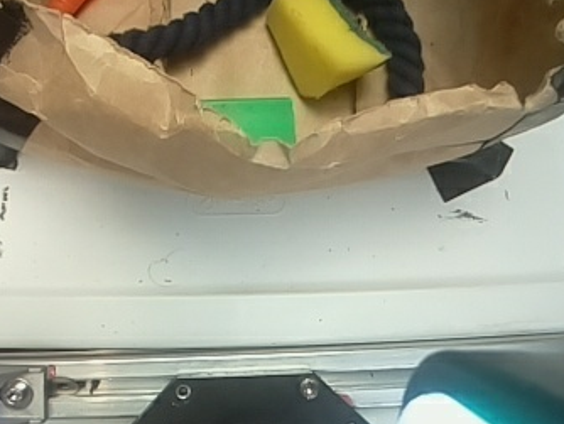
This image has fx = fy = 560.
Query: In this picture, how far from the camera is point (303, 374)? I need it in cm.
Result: 28.4
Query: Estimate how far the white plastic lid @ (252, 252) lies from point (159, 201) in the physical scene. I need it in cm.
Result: 5.4
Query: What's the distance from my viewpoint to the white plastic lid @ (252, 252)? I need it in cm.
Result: 28.9
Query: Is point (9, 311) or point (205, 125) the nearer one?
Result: point (205, 125)
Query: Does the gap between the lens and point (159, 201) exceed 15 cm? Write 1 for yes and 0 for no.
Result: 1
